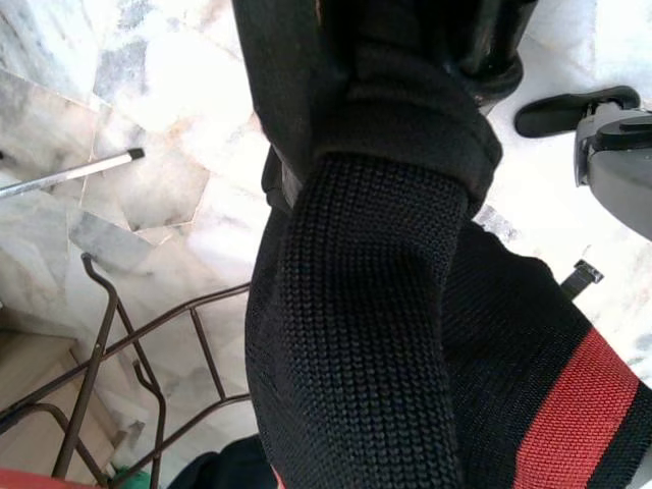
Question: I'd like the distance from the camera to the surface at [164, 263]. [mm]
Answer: Close to 1103mm.

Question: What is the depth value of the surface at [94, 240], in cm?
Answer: 112cm from the camera.

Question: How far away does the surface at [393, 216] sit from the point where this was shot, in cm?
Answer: 6cm or so.

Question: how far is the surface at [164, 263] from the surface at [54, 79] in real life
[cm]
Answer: Straight line: 49cm.

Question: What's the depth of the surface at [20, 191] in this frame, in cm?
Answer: About 83cm.

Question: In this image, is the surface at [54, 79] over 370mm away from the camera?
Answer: yes

